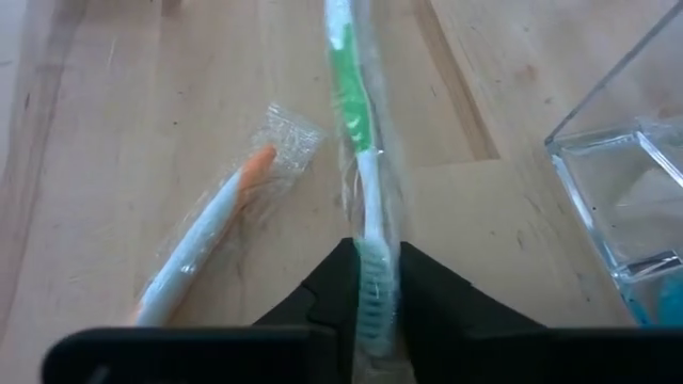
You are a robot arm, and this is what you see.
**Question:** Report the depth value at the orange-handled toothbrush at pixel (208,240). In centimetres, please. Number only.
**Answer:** 9.7

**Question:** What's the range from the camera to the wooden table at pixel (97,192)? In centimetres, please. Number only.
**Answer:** 10.2

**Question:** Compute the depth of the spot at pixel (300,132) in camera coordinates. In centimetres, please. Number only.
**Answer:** 11.9

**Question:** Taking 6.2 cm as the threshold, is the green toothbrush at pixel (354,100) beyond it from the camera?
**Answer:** Yes

